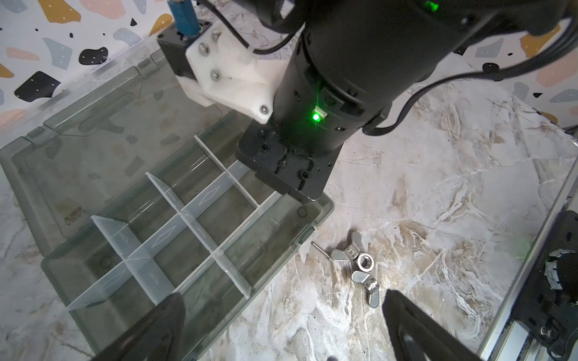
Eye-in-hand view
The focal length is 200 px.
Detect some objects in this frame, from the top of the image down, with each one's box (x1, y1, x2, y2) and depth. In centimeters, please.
metal wing nut: [331, 231, 362, 262], 28.5 cm
metal wing nut: [351, 271, 380, 308], 28.2 cm

